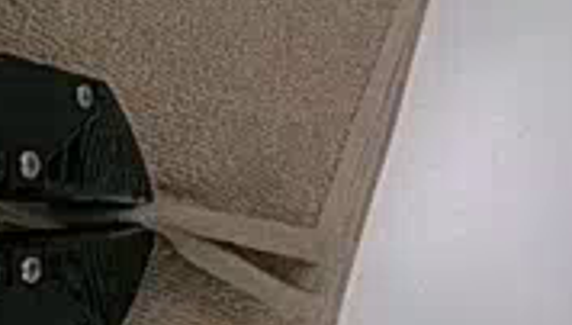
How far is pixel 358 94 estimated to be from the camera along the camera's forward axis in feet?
0.846

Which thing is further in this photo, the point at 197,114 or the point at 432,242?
the point at 432,242

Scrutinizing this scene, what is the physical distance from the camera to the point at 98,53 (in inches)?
8.83

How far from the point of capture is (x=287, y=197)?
0.777ft

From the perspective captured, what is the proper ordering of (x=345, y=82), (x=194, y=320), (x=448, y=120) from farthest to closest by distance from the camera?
(x=448, y=120) > (x=345, y=82) > (x=194, y=320)

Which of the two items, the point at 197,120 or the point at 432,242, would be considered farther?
the point at 432,242

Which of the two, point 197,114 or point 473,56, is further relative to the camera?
point 473,56

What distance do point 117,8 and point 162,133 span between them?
0.041 m

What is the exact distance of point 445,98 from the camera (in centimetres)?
29.5

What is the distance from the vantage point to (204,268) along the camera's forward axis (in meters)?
0.217

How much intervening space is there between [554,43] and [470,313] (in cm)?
14.9

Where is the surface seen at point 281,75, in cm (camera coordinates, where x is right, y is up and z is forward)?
(-0.1, 3.0, 24.6)

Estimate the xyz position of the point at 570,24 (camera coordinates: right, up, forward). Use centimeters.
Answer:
(14.6, 7.2, 34.8)

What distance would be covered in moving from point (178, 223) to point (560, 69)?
218mm

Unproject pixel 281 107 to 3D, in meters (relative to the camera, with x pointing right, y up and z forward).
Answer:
(-0.001, 0.018, 0.243)

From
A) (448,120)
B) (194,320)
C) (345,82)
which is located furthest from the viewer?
(448,120)

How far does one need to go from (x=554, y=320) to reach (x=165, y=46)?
199 mm

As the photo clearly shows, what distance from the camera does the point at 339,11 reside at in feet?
0.861

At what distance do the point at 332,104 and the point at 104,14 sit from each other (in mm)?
80

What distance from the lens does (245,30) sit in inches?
9.62

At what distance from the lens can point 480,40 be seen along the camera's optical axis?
0.313 m

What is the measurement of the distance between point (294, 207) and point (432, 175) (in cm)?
7.3

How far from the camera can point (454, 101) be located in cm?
29.7
